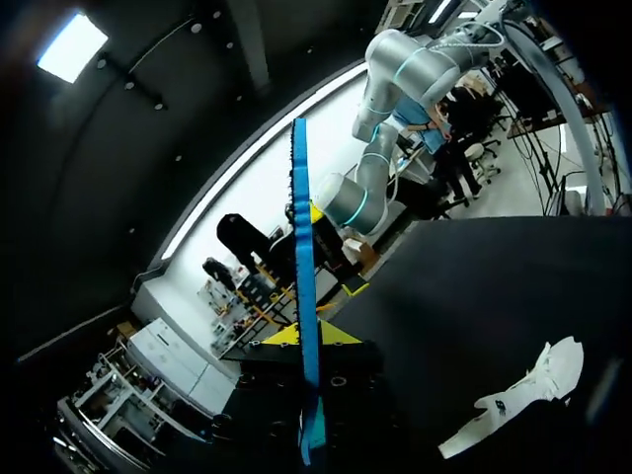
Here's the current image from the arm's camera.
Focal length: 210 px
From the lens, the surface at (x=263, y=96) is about 2582 millimeters away.
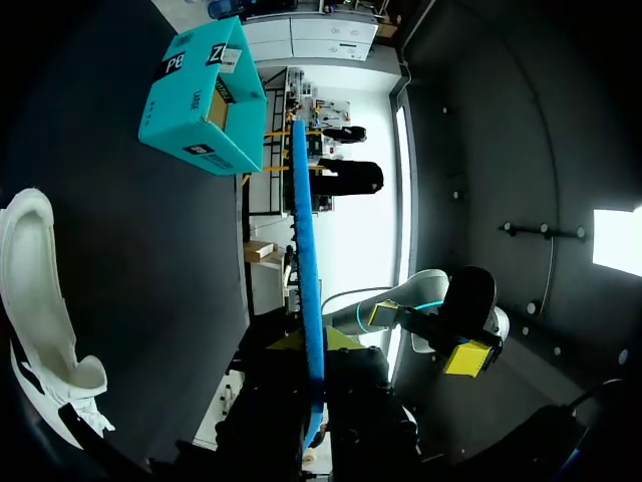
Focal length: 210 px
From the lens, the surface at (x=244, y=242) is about 2907 millimeters away.
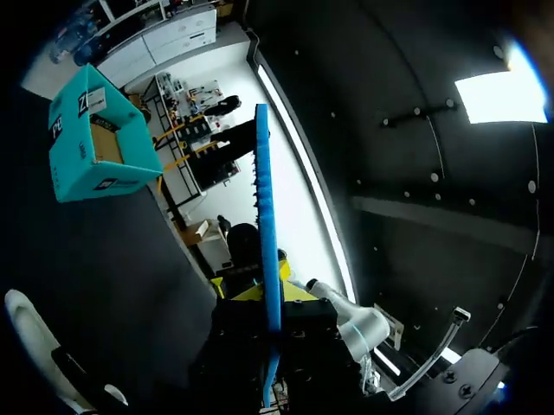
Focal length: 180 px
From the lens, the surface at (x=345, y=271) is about 3598 millimeters away.
